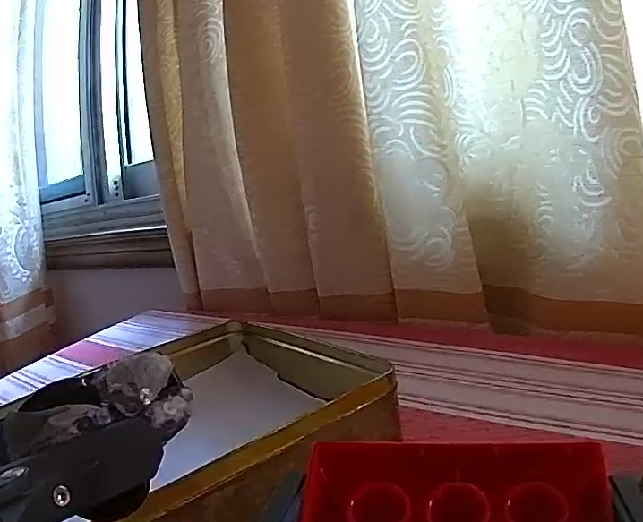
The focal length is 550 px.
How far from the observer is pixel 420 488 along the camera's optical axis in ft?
0.342

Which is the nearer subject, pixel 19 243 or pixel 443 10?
pixel 443 10

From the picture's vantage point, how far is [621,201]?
39.5 cm

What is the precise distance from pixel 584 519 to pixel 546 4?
0.420 meters

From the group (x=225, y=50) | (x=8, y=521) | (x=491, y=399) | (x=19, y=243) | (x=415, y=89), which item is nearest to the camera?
(x=8, y=521)

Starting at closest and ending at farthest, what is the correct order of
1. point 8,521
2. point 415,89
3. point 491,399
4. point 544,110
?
point 8,521, point 491,399, point 544,110, point 415,89

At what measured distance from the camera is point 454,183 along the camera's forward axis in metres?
0.483

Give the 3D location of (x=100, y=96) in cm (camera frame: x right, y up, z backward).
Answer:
(-43.2, 31.8, -96.2)

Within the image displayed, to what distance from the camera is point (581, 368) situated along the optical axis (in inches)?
15.71

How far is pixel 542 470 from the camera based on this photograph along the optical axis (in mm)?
99

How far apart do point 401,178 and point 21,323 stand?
31.63 inches

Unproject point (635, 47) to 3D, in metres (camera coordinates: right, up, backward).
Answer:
(0.243, 0.187, -0.375)

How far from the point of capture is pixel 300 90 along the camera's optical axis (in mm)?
534

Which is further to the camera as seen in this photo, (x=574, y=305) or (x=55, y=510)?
(x=574, y=305)

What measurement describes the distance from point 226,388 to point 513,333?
0.897ft

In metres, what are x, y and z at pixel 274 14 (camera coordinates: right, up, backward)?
(-0.061, 0.261, -0.546)

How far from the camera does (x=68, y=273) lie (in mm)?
983

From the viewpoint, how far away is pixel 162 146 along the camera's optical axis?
0.693 meters

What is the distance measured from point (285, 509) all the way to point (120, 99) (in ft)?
3.419

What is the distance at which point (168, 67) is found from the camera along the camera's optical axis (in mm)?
669

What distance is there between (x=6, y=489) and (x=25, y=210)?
993mm

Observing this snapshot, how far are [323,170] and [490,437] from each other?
32.0cm
